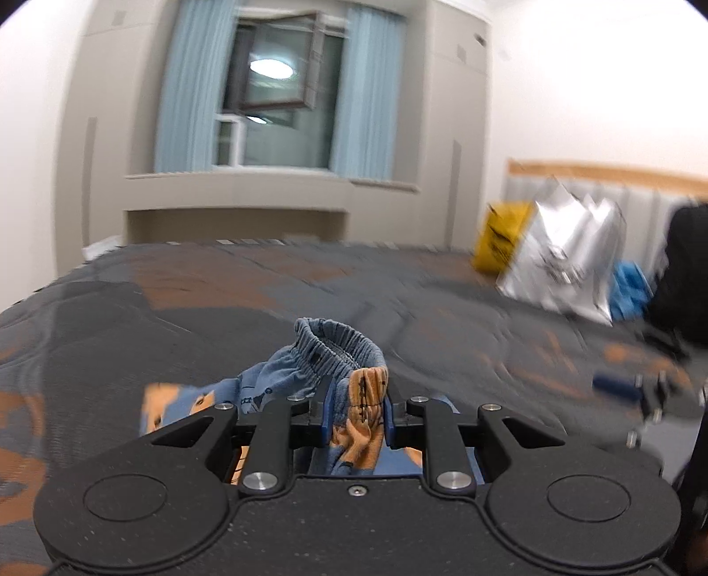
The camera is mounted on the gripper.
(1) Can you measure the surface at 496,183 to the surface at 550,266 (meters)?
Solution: 1.65 meters
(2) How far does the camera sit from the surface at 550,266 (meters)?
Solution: 0.75 meters
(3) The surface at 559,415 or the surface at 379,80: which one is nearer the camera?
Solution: the surface at 559,415
